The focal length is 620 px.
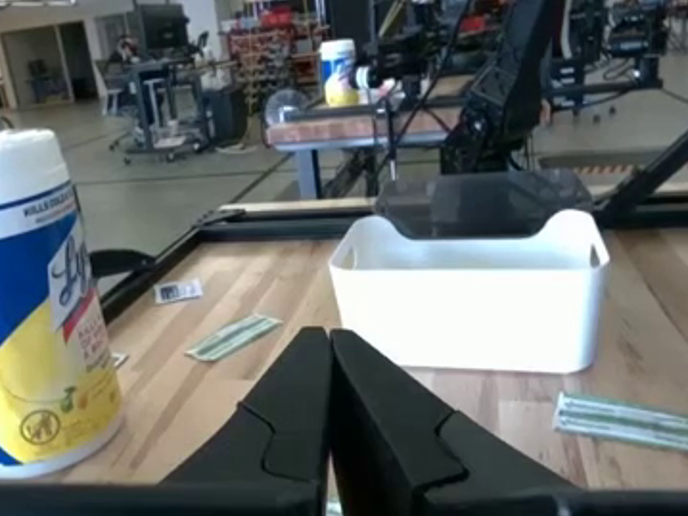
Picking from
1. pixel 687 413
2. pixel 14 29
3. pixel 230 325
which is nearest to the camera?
pixel 687 413

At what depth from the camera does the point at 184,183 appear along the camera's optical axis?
159.14 inches

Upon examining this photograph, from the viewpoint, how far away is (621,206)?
705 mm

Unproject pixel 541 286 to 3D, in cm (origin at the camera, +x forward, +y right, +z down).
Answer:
(41.8, 12.7, 1.9)

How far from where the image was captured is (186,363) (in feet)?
1.670

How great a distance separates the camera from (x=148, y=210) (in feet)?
11.472

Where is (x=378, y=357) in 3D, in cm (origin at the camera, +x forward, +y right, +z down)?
(9.5, 0.5, 1.5)

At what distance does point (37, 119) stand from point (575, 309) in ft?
17.217

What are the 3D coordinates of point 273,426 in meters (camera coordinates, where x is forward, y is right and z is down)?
(0.069, -0.008, 0.019)

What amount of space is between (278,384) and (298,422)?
0.012 meters

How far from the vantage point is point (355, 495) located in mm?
84

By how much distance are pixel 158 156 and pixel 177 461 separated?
4.742 metres

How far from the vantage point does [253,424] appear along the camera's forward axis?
0.225ft

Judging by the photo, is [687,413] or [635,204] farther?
[635,204]

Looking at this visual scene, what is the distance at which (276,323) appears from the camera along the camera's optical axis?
1.855 ft

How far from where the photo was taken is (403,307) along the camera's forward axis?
0.443 metres

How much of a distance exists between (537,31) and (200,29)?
4.805 meters

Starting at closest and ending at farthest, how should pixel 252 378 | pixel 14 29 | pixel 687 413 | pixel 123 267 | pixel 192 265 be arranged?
pixel 687 413
pixel 252 378
pixel 123 267
pixel 192 265
pixel 14 29

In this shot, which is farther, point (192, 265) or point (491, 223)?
point (192, 265)

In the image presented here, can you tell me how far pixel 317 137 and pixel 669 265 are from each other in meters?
1.281

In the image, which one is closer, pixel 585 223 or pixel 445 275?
pixel 445 275

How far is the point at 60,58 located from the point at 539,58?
200.78 inches

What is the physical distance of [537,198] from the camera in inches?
22.92
